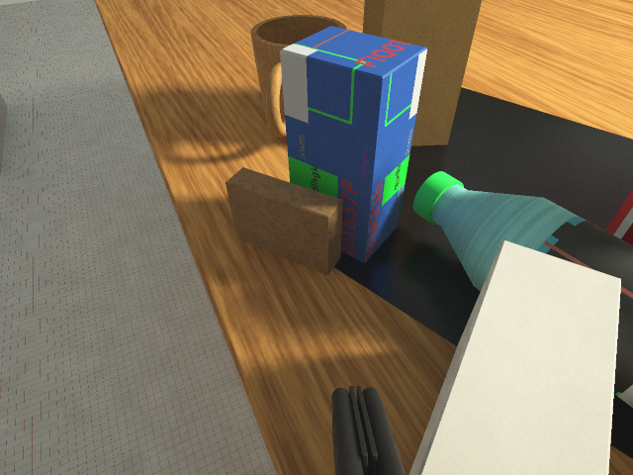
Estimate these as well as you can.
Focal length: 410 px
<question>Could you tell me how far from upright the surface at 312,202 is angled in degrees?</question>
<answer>90</answer>
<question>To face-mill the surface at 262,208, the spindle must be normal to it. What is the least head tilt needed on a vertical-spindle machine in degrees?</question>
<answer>90</answer>
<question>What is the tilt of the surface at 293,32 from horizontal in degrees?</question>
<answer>87</answer>
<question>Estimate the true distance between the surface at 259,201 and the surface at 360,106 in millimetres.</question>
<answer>80</answer>
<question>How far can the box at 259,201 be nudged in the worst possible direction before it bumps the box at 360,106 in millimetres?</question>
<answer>4</answer>
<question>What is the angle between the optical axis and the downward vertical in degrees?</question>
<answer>46</answer>
